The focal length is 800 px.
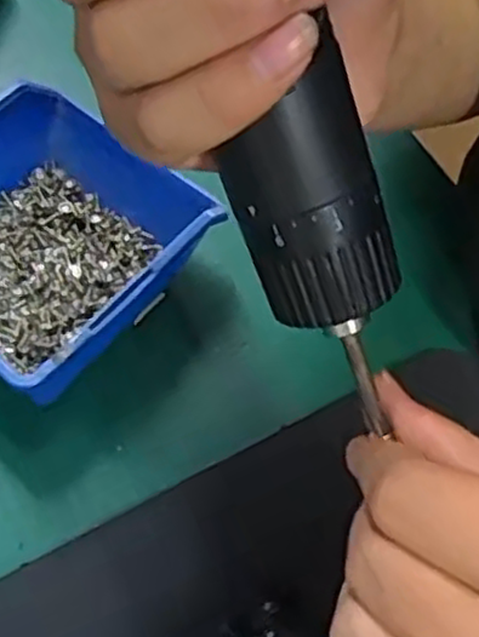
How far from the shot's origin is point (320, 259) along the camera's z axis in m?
0.185

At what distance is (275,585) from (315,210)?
0.581ft

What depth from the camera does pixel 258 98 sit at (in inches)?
6.29

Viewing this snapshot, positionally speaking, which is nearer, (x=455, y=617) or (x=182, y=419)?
(x=455, y=617)

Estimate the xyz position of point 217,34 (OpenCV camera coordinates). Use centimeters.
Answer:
(-0.4, -5.5, 15.1)

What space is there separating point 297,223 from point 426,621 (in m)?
0.091

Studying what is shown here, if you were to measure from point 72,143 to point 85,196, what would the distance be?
0.084 ft

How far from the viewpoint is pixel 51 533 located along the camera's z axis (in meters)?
0.310

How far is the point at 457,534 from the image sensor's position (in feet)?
0.579

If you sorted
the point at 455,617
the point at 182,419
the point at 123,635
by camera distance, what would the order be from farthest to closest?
the point at 182,419, the point at 123,635, the point at 455,617

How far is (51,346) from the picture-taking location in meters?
0.335

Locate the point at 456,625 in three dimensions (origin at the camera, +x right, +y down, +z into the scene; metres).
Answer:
(0.045, 0.065, 0.175)

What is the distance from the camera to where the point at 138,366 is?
353 millimetres

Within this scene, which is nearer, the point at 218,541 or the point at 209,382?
the point at 218,541

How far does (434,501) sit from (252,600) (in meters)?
0.142

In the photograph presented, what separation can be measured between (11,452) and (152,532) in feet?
0.221

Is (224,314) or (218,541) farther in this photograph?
(224,314)

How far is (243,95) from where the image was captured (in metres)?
0.159

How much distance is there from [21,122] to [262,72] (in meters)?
0.222

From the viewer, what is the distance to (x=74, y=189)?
1.223 ft

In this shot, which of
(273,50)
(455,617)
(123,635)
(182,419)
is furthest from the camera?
(182,419)

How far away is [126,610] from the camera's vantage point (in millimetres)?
300

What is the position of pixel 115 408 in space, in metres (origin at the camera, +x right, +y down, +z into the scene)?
(-0.054, 0.039, 0.343)
